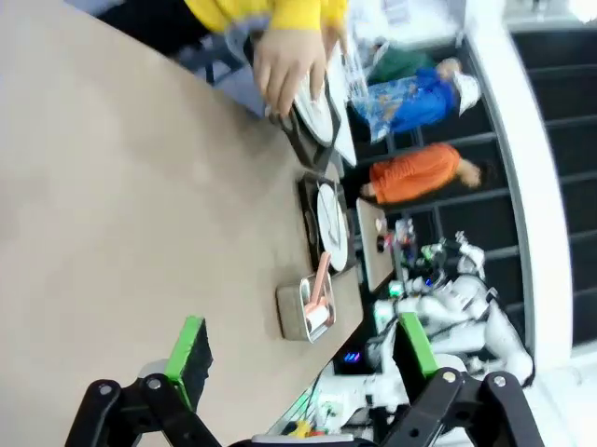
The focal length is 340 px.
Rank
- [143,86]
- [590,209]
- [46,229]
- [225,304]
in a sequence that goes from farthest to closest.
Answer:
[590,209] > [225,304] > [143,86] > [46,229]

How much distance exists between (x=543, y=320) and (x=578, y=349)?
797 millimetres

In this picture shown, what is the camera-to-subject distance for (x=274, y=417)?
0.524 metres

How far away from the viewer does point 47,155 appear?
24.7 cm

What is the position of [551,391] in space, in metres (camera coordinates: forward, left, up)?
(2.820, -2.964, -1.906)

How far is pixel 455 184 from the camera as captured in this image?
440.4cm

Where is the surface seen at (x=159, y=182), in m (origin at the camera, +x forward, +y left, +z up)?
(0.393, 0.172, 0.058)

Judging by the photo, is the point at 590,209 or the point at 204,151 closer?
the point at 204,151

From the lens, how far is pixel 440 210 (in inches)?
177.59

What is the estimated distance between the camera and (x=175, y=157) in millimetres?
430

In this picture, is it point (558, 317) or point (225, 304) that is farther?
point (558, 317)

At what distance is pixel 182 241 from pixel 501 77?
16.971ft

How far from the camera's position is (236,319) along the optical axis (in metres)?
0.493

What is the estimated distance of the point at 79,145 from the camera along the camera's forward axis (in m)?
0.285

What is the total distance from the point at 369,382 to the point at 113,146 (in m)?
1.007

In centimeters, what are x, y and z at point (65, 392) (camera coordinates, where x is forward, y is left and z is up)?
(22.1, 20.3, -14.3)

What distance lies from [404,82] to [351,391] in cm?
207.1

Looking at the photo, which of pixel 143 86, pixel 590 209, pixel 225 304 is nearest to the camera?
pixel 143 86

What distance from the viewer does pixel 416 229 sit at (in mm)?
4614

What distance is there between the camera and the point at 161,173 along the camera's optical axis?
399mm

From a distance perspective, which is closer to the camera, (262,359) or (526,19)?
(262,359)

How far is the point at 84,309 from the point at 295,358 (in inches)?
18.45

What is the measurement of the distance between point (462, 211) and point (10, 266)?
4.910 m
